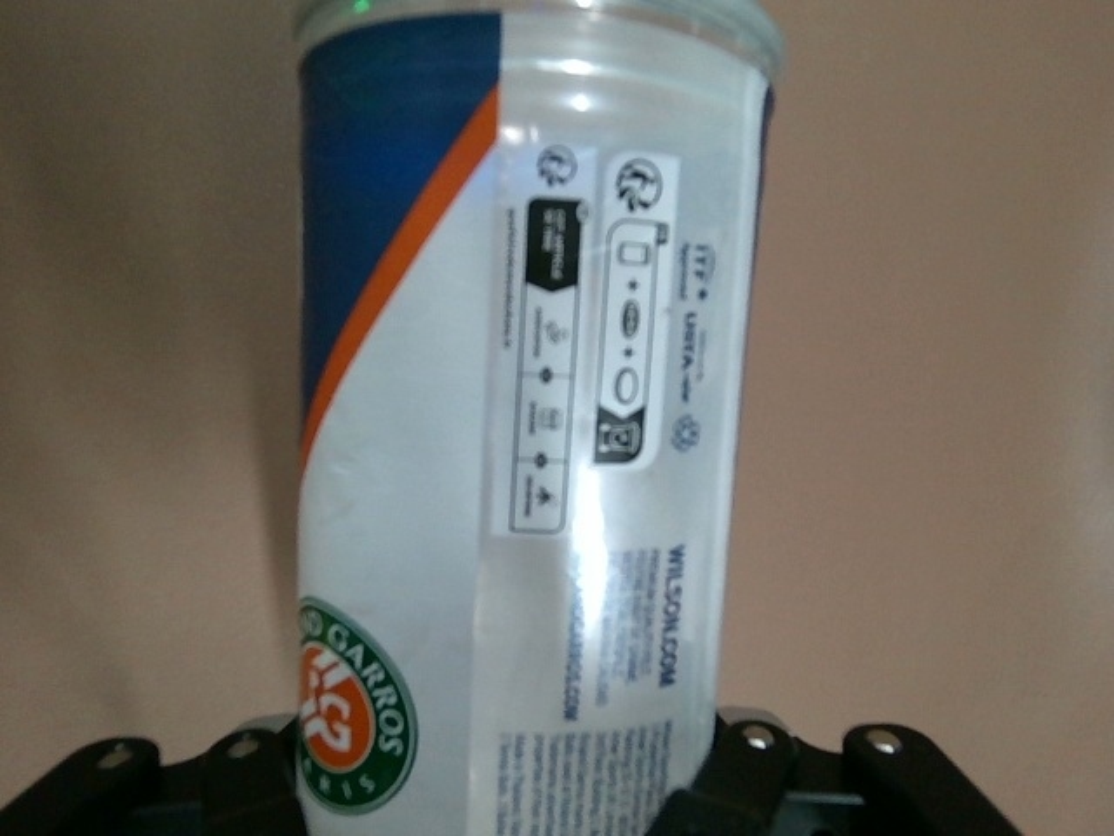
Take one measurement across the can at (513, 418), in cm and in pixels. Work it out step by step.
True span ≈ 6.1 cm
Edge pixels: (305, 418), (737, 418)
Span in pixels = 737 - 305 = 432 px
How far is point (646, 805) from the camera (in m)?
0.091
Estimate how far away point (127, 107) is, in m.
0.217
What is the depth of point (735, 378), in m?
0.098
